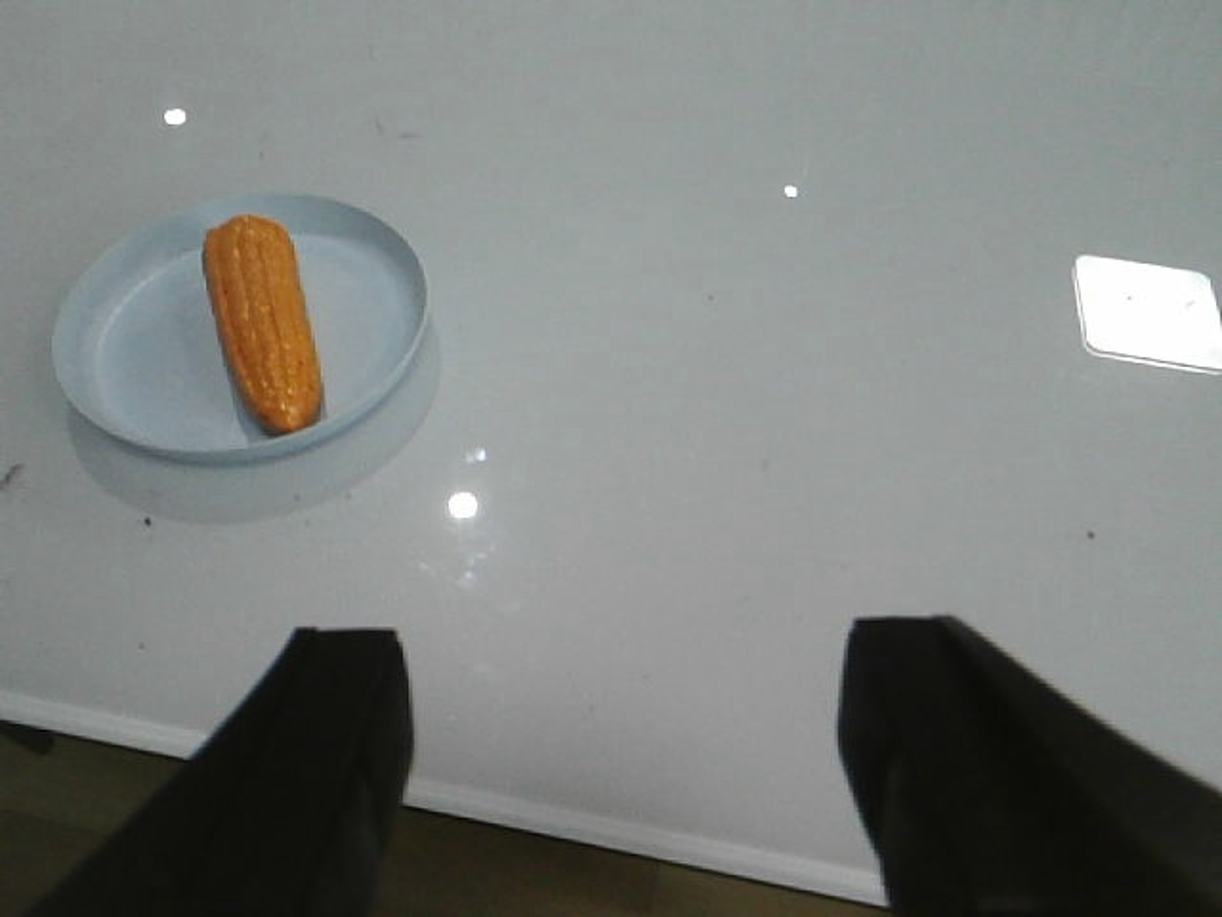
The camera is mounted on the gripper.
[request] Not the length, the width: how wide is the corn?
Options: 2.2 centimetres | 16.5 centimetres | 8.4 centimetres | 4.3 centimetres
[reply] 4.3 centimetres
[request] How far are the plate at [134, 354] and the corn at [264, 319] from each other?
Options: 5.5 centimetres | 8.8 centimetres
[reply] 8.8 centimetres
